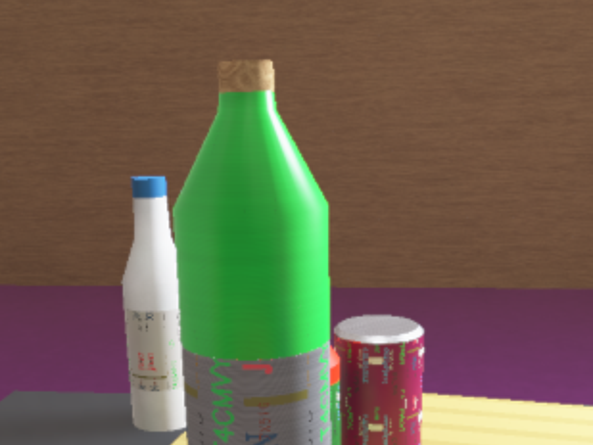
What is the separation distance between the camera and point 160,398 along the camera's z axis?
69.1 centimetres

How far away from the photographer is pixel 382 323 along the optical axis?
0.641 meters

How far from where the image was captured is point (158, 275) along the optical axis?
0.679 metres

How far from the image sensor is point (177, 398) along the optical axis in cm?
69.7

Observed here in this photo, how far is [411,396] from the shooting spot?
61.4cm

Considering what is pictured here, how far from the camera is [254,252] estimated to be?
400 millimetres

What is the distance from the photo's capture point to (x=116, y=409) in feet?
2.468

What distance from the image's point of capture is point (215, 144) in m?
0.418

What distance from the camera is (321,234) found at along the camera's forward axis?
42.4cm

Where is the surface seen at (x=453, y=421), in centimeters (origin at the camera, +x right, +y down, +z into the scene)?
(14.7, 18.5, 70.5)
